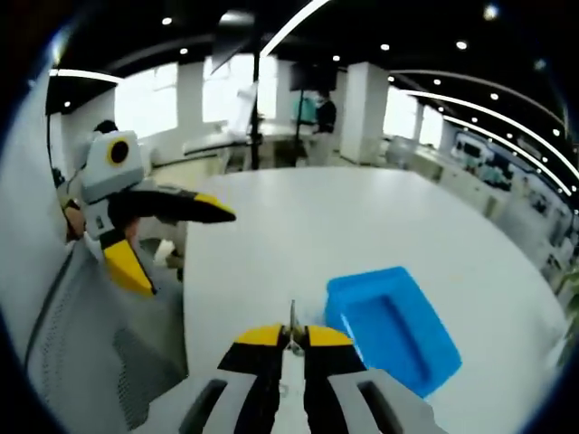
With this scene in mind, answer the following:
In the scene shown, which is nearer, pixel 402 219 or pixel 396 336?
pixel 396 336

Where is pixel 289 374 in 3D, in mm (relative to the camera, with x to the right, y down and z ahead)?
(-2, 155, 165)

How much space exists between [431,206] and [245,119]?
2.529ft

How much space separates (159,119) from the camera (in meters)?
2.792

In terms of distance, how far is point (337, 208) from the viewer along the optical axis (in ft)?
1.573

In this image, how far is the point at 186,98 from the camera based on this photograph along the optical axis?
9.114 feet

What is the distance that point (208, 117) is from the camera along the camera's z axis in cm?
320.2

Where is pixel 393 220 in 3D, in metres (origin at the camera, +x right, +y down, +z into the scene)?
(0.265, -0.030, 0.456)

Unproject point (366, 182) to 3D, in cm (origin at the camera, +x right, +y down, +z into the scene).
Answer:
(28.8, -19.0, 68.6)

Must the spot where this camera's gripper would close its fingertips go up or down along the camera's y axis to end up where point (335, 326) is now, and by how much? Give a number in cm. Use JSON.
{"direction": "down", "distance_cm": 4.7}

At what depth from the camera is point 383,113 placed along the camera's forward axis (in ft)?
10.429

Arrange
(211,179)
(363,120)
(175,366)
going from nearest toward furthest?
(175,366) → (211,179) → (363,120)

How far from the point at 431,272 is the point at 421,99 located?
5.916 meters

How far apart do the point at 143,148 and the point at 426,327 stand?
441.8 centimetres

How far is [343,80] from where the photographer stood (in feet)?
11.020

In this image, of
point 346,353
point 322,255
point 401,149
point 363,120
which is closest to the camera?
point 346,353

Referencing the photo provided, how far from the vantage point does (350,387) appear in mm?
45

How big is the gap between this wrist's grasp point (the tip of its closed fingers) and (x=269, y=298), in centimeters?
13.3

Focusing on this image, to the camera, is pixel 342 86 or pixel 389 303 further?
pixel 342 86

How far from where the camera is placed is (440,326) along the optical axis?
0.505 ft

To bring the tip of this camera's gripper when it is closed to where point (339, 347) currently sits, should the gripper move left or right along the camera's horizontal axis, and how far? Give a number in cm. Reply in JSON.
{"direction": "right", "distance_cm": 1.8}

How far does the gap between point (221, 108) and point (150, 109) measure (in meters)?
1.609

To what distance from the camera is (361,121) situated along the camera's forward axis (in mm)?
3191

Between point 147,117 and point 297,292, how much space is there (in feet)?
15.067

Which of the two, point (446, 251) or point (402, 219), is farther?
point (402, 219)

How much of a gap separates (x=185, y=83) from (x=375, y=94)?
3864 millimetres

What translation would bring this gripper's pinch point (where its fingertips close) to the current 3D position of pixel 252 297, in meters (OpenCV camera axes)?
(-0.058, 0.029, 0.123)
